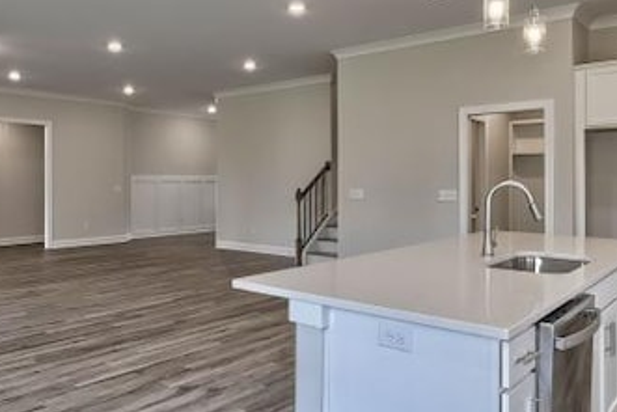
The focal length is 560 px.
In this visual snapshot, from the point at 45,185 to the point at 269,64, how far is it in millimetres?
5093

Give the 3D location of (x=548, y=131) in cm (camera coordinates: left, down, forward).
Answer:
(-232, -73, 562)

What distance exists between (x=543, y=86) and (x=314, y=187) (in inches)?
155

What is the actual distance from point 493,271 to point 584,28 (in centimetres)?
433

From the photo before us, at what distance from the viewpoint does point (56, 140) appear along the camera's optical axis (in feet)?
33.2

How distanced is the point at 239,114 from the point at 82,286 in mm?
4486

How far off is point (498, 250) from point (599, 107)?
2927 mm

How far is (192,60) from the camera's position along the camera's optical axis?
24.3 feet

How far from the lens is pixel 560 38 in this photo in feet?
18.0

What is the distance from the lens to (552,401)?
1898mm

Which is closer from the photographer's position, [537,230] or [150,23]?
[150,23]

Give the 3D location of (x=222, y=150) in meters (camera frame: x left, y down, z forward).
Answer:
(1.61, -1.05, 10.28)

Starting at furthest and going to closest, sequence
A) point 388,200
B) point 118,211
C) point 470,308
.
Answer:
point 118,211, point 388,200, point 470,308

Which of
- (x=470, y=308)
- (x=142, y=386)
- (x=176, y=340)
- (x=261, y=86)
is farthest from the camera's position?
(x=261, y=86)

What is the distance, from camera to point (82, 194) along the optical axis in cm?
1058

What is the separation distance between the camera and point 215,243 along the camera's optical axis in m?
10.9

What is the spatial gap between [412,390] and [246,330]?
3.13 meters

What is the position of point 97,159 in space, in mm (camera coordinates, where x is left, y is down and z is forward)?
(4178, -927, 10797)

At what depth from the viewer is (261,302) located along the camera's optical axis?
583cm

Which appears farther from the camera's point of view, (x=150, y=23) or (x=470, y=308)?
(x=150, y=23)

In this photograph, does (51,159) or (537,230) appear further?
(51,159)

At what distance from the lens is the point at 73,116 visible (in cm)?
1037

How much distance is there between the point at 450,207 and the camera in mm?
6238
